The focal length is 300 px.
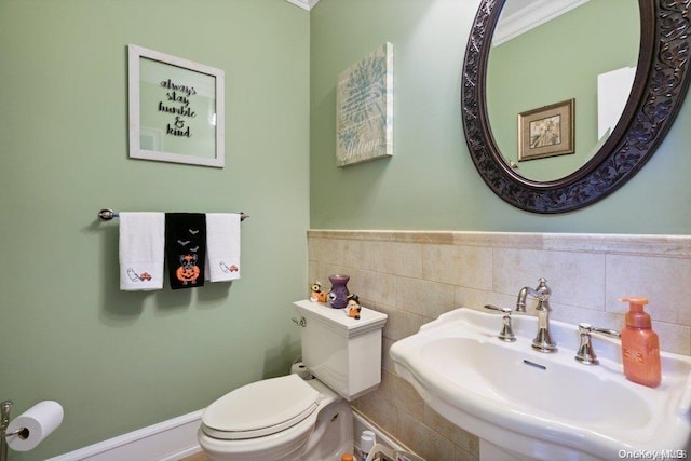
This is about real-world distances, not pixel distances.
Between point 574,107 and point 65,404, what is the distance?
2195mm

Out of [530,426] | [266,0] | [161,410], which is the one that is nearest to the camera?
[530,426]

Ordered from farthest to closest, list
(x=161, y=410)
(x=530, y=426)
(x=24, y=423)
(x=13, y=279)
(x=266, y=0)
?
(x=266, y=0) > (x=161, y=410) > (x=13, y=279) > (x=24, y=423) > (x=530, y=426)

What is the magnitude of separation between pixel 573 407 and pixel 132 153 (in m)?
1.85

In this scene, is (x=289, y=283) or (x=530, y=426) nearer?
(x=530, y=426)

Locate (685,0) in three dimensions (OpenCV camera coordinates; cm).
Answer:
(78, -53, 69)

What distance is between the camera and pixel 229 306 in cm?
166

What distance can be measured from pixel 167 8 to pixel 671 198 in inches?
82.1

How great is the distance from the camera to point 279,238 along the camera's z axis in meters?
1.83

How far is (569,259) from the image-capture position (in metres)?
0.84

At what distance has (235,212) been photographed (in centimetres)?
169

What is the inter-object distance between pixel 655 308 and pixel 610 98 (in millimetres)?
542

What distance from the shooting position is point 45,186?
1234 millimetres

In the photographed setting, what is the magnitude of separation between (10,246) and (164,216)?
0.54m

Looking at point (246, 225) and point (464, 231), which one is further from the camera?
point (246, 225)

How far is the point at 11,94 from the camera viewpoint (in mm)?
1175

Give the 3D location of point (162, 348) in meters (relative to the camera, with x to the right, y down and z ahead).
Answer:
(-0.90, 0.58, 1.48)

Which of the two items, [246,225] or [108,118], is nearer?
[108,118]

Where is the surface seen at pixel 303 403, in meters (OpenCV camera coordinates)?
(-0.17, 0.70, 1.21)

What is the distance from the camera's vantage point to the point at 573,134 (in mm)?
852

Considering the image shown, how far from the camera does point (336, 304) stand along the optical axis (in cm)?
143

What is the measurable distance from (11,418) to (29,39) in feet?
4.99

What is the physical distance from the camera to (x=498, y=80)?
3.35 feet
